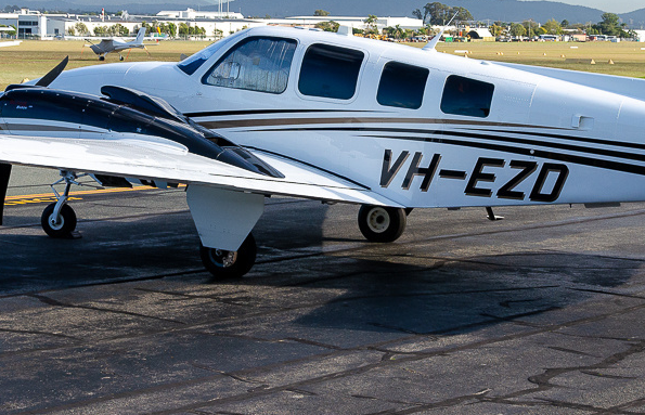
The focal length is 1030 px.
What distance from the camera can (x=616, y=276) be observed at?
12.4 m

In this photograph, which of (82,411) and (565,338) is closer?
(82,411)

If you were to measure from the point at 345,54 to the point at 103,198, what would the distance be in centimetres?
753

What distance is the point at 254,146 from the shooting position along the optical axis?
13.1m

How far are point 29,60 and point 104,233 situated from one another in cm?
6820

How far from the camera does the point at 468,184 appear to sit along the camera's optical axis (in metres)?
12.0

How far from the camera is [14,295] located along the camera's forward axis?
11.4m

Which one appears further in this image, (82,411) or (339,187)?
(339,187)

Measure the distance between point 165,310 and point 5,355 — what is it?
1.95 m

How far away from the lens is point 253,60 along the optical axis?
13.2 m

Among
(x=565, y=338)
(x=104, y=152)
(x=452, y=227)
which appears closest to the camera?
(x=565, y=338)

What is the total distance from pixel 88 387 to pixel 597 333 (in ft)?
15.4

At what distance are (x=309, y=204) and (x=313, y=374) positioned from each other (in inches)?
379

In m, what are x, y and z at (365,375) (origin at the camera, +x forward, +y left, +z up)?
(8.48, -0.36, -1.36)

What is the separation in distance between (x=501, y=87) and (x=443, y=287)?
2468 millimetres

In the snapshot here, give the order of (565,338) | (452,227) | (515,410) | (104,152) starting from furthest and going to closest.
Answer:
(452,227) > (104,152) > (565,338) > (515,410)

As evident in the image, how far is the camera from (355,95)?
1261cm

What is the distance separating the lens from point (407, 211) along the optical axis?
48.9 feet

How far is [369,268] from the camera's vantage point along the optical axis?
12933 millimetres

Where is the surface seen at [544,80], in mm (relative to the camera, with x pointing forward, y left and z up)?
(12260, -2700, 1538)

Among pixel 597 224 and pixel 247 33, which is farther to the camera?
pixel 597 224

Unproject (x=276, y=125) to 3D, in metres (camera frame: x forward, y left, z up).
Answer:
(13.04, 0.57, 1.04)

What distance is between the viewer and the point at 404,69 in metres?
12.4
